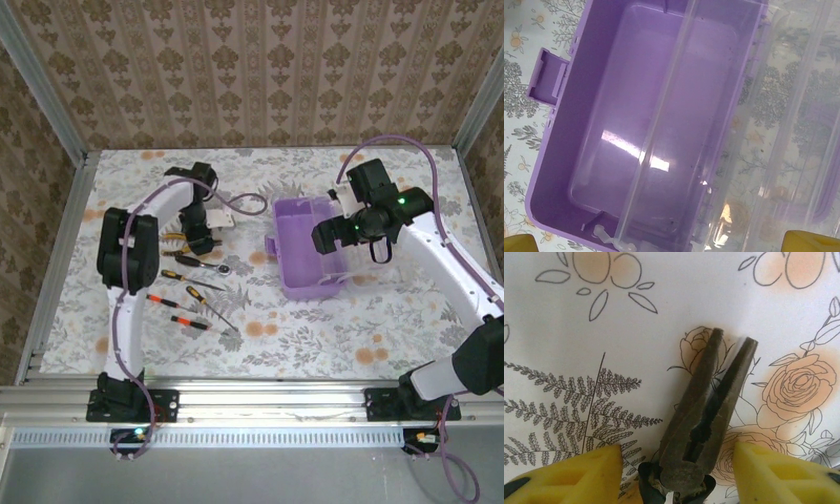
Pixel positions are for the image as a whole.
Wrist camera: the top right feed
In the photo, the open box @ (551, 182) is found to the left of the gripper.
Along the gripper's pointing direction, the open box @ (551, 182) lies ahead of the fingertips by 5.8 in.
